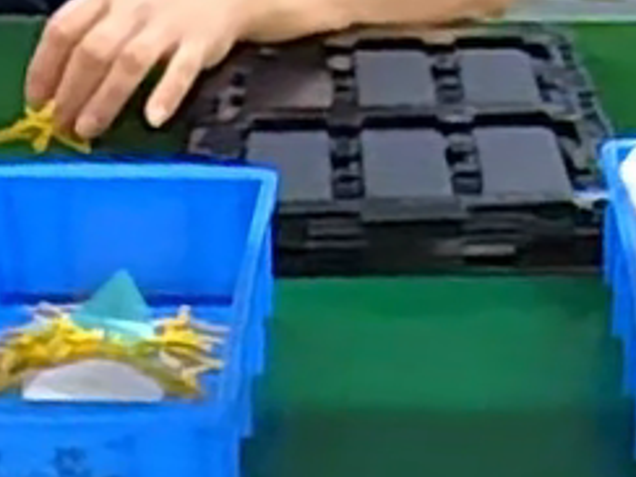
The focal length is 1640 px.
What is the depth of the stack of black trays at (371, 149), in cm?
90.1
